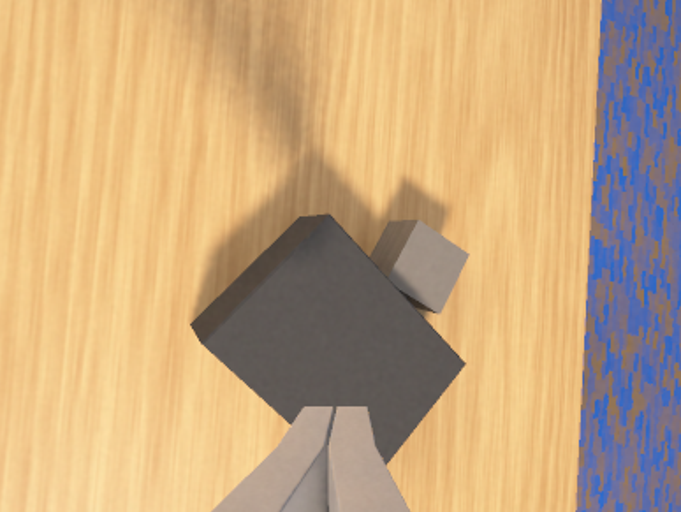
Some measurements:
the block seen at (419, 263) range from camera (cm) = 22.8
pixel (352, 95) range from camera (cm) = 24.6
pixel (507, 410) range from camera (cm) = 28.2
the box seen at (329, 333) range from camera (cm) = 20.2
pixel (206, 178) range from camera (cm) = 22.6
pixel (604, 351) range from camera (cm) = 126.5
